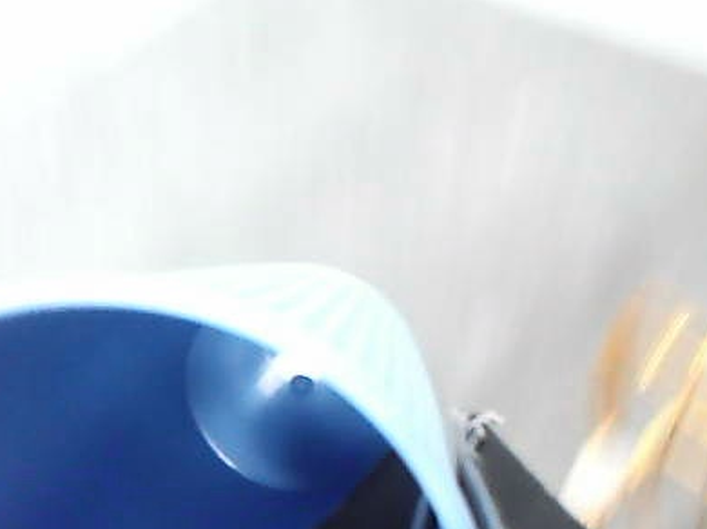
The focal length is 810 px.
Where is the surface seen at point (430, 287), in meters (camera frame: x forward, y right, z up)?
(0.555, 0.052, -0.015)

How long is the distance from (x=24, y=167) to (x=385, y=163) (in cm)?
29.9

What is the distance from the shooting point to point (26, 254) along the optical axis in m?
0.65

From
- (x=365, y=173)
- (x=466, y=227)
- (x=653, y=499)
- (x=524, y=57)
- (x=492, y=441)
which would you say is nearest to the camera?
(x=492, y=441)

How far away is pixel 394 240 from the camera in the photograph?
587 millimetres

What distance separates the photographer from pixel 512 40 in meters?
0.69

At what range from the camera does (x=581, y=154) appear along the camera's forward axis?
1.974 feet

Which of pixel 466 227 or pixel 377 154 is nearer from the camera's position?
pixel 466 227

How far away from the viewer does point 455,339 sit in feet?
1.72

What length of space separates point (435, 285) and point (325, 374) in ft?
1.50

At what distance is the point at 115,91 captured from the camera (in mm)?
753

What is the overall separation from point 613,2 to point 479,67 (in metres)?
0.14

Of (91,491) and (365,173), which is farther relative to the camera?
(365,173)

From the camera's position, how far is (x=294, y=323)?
0.406ft

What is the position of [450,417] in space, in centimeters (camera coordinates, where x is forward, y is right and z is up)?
(49.1, 5.9, -9.3)

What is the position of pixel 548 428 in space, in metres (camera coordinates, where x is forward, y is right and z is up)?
(0.474, 0.115, -0.098)

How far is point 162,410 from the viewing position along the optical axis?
18.3 cm

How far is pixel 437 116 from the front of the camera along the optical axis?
25.90 inches

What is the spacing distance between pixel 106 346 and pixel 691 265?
451mm

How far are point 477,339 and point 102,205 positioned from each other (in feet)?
1.06

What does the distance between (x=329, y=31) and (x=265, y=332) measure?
0.68 m

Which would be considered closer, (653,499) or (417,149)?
(653,499)

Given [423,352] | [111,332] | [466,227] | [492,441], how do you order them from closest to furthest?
[492,441] → [111,332] → [423,352] → [466,227]
